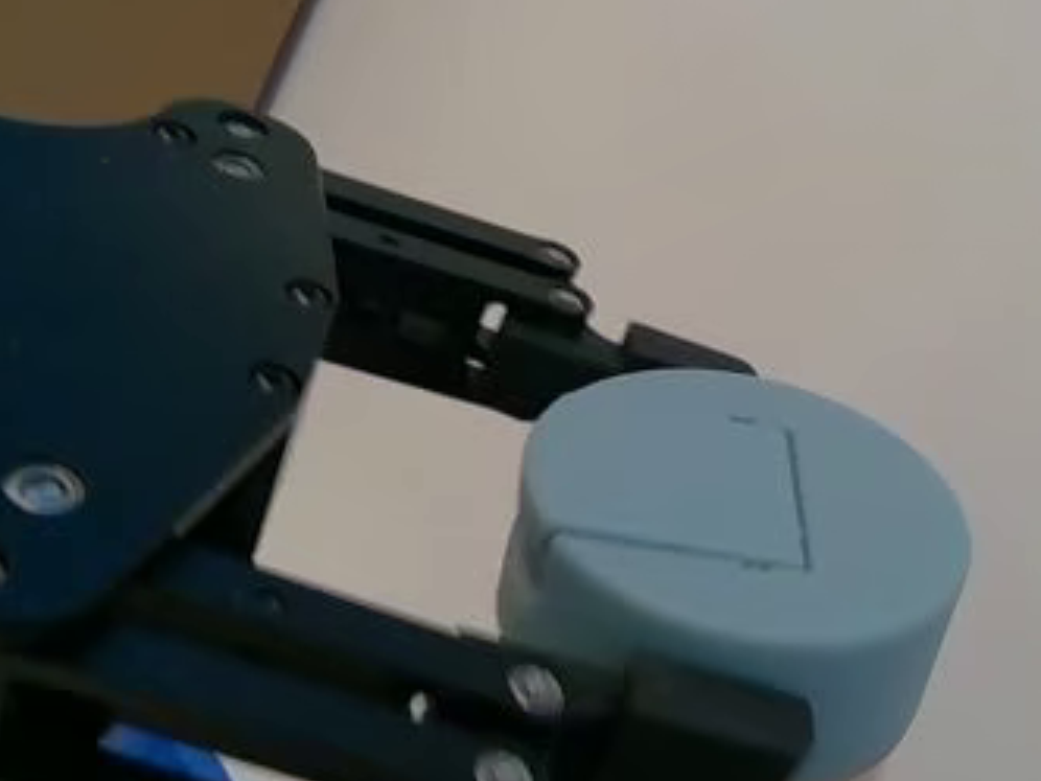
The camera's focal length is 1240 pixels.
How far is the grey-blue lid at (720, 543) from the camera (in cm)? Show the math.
True size: about 4.8 cm
Edge pixels: (527, 445), (935, 653)
Apparent size = sqrt((935 - 527)^2 + (653 - 445)^2) = 458 px
Depth = focal length * true size / apparent size = 1240 * 4.8 / 458 = 13.0 cm
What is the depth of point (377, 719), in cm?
12.1
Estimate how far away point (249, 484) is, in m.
0.132
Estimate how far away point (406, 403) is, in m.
0.628
